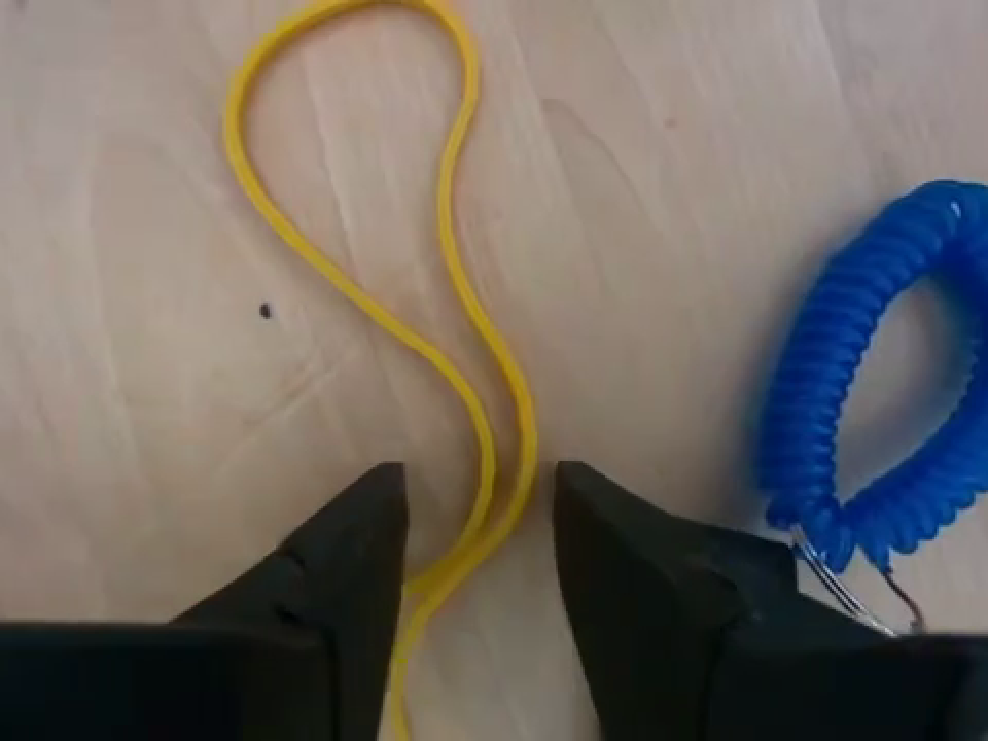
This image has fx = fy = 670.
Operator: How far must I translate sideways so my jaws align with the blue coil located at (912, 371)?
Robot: 2.3 inches right.
